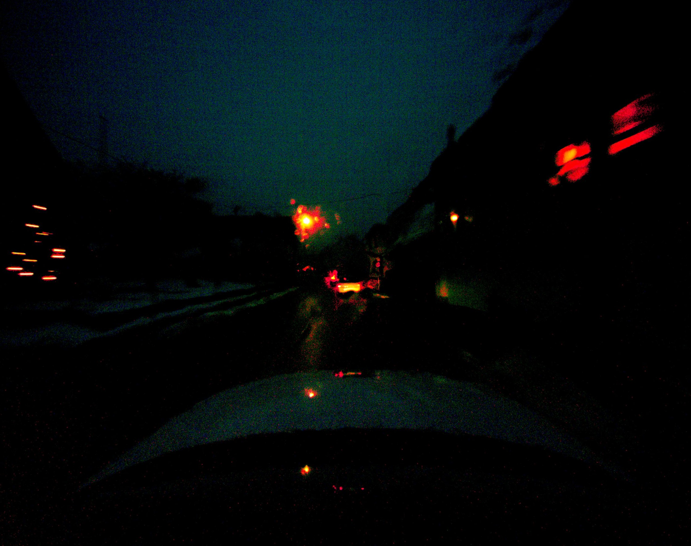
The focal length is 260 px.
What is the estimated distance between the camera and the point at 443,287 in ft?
45.4

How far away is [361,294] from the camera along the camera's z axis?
57.1 feet

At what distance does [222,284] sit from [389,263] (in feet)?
47.4

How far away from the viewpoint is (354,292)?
680 inches

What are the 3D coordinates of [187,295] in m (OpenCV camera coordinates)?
(-7.70, 1.11, 12.22)

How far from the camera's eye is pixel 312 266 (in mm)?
73961

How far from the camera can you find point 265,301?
14466mm

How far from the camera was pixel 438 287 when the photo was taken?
14.2m

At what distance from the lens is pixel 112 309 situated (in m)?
7.42

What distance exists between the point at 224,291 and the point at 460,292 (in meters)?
12.6

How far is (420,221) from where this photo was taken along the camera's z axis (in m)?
20.9

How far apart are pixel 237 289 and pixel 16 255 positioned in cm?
843

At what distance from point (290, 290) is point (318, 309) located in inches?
503

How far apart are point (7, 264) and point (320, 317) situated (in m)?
14.2

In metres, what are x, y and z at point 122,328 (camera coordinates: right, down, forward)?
(-6.29, 1.54, 7.12)

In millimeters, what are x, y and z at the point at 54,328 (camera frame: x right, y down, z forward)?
(-7515, 1418, 6572)

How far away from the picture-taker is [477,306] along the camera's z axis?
428 inches
